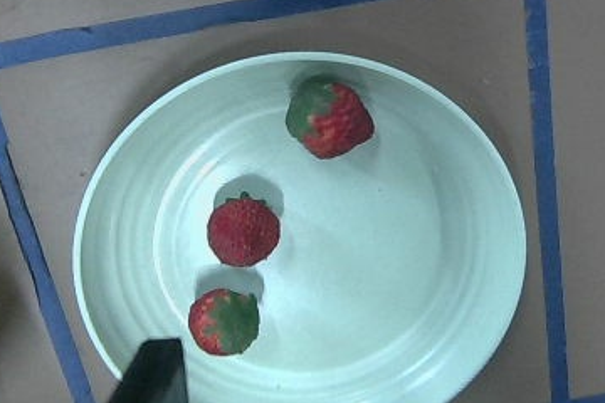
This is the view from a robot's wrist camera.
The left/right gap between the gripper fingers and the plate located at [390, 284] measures 4 millimeters left.
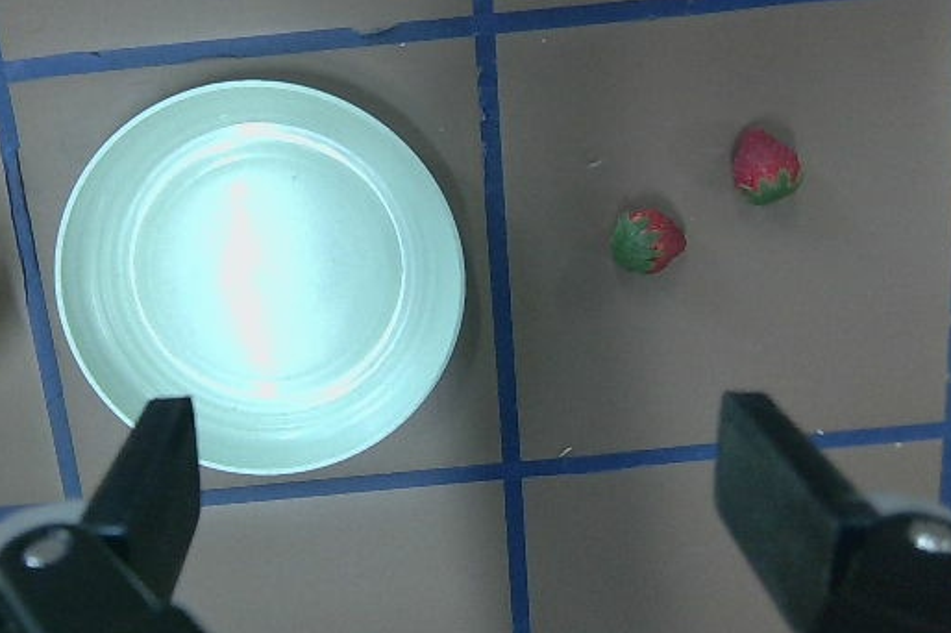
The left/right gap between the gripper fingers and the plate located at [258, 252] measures 86 millimeters left.
